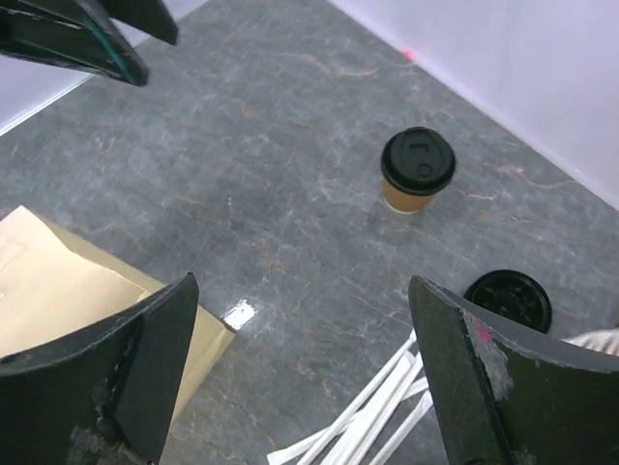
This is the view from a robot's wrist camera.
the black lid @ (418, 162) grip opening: 8.2 centimeters
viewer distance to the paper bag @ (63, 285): 22.8 centimeters
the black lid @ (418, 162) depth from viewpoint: 43.8 centimeters
